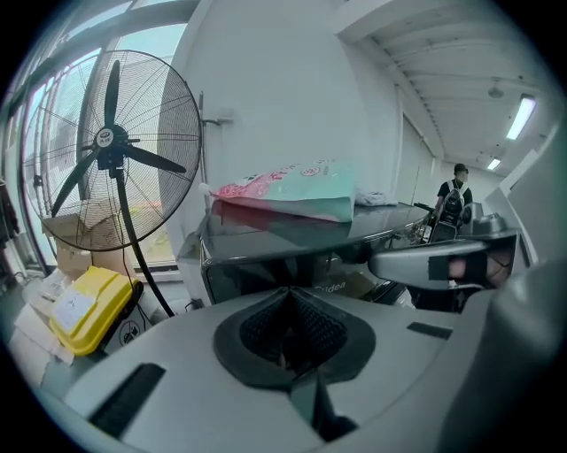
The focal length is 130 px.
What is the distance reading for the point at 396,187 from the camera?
58.54 inches

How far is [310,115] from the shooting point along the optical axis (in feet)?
2.393

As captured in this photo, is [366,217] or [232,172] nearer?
[366,217]

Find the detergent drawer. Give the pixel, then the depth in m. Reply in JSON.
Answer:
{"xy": [244, 278], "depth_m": 0.101}

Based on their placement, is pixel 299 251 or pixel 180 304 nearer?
pixel 299 251

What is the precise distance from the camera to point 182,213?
0.607 meters

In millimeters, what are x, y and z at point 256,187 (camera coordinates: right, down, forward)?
(-39, -53, 177)

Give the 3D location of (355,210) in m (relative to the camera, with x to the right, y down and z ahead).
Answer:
(0.124, -0.027, 0.218)

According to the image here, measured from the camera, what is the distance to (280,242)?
113mm

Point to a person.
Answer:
(454, 204)

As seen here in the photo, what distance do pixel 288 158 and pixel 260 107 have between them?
0.346m

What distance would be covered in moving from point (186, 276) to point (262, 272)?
3.005 ft

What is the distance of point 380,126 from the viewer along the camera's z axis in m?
1.039

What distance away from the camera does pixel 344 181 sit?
5.01 inches

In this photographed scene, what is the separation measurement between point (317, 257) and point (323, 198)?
0.057 metres

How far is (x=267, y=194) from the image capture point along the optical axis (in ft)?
0.532

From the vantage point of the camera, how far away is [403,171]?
177.7 centimetres

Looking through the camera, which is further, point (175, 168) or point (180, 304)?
point (180, 304)

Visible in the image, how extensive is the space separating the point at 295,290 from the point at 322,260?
0.119 feet
